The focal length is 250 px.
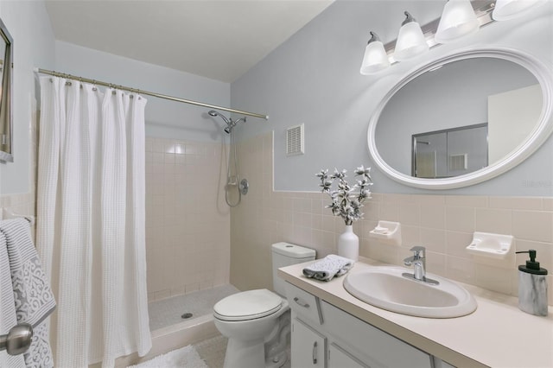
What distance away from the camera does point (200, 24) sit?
6.11 ft

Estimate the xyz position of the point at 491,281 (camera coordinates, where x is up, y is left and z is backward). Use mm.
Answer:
(-384, -848, -971)

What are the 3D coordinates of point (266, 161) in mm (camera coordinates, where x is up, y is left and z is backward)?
(202, 91, -2252)

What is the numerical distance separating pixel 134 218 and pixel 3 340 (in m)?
1.36

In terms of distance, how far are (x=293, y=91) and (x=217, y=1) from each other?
78cm

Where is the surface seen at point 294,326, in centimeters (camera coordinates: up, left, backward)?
(-71, -9, -124)

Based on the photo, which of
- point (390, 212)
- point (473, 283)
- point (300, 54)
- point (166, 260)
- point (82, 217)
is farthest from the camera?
point (166, 260)

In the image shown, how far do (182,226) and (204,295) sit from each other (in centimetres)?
75

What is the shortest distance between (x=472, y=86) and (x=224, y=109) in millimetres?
1658

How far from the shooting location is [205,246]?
2.71 meters

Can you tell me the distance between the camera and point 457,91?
109cm

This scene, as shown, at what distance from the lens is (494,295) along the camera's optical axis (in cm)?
93

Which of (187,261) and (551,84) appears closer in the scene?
(551,84)

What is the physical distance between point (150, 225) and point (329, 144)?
6.22 ft

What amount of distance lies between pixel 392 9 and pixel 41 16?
6.98 feet

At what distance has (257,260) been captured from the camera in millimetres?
2373

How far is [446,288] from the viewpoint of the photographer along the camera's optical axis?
0.95 m

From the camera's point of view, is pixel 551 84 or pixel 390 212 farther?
pixel 390 212

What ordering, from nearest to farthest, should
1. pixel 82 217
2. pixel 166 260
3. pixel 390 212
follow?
1. pixel 390 212
2. pixel 82 217
3. pixel 166 260

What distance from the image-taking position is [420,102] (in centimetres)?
122

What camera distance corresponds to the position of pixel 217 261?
278cm

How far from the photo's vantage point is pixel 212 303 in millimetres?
2406

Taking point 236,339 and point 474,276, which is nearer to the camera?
point 474,276
